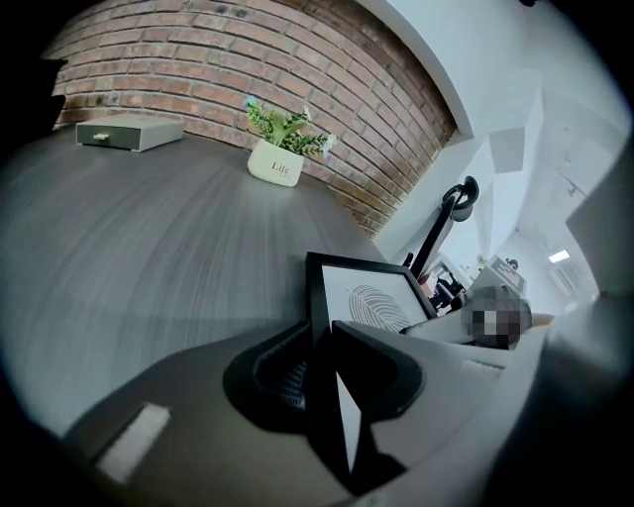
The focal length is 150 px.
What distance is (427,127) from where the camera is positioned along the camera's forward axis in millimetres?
500

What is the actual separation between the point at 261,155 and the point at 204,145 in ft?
0.719

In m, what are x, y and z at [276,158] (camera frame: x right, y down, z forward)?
(-0.087, -0.188, 0.273)

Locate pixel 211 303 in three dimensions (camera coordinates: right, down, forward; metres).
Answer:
(-0.075, 0.037, 0.087)

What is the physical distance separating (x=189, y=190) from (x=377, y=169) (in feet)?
2.305

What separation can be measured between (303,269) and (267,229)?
0.070 m

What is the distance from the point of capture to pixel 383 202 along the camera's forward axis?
763mm

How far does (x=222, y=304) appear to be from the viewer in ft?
0.300

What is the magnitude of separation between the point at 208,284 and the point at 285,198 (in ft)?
0.731

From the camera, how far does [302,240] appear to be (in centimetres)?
20.2

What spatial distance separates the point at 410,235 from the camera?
75.1 cm

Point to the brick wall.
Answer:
[247,58]

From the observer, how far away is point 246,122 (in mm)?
361

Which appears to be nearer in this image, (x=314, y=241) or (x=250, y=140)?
(x=314, y=241)

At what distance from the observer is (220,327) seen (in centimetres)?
8.0

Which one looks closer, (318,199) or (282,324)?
(282,324)

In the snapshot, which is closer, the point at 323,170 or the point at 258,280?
the point at 258,280

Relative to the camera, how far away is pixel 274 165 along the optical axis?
0.279 meters
